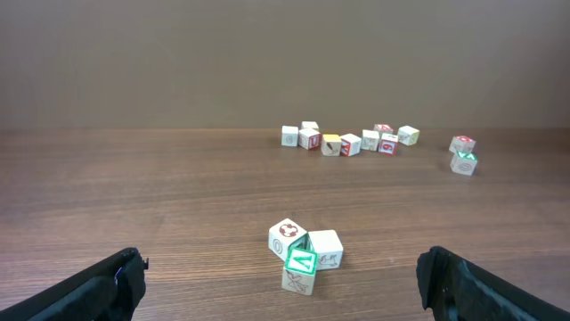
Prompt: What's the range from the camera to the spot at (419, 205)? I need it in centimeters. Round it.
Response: It's 42 centimeters away.

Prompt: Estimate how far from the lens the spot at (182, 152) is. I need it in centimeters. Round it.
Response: 51 centimeters.

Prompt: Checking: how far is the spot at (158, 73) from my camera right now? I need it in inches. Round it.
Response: Estimated at 22 inches.

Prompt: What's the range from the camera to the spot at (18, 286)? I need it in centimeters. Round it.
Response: I'd estimate 27 centimeters.

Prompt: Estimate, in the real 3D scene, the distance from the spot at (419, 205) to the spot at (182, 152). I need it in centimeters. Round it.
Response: approx 40 centimeters

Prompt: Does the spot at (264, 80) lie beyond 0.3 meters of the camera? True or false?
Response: true

